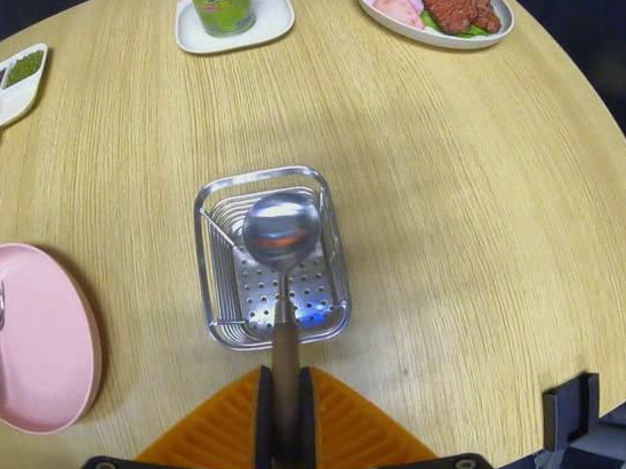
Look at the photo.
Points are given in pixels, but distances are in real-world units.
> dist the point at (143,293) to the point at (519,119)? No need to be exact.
40 cm
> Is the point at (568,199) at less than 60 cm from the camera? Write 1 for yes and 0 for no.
1
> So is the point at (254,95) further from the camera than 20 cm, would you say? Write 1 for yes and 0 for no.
1
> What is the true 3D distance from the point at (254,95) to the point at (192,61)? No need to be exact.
10 cm
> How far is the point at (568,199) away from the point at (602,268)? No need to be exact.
9 cm
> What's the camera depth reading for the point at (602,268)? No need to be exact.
28 cm
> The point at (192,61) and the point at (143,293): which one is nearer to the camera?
The point at (143,293)
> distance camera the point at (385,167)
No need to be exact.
31 cm
